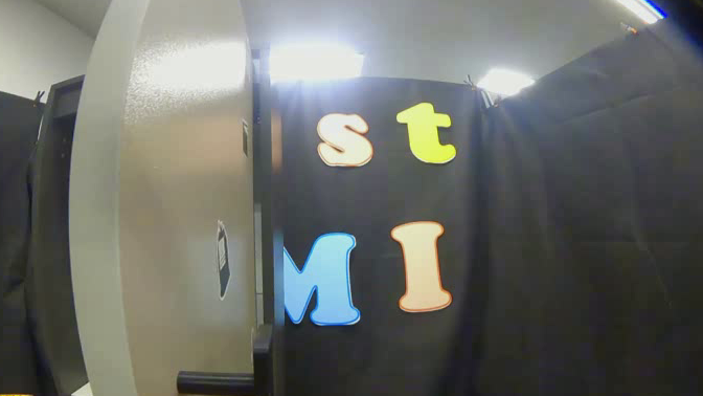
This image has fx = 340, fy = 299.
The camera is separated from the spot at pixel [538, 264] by 0.803 meters.
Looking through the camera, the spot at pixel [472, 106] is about 1.233 meters away.
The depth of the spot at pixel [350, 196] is 1.005 meters.
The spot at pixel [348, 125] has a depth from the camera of 1.141 meters.
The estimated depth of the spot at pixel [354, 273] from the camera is 0.888 meters.
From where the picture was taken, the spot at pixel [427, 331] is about 0.844 meters away.
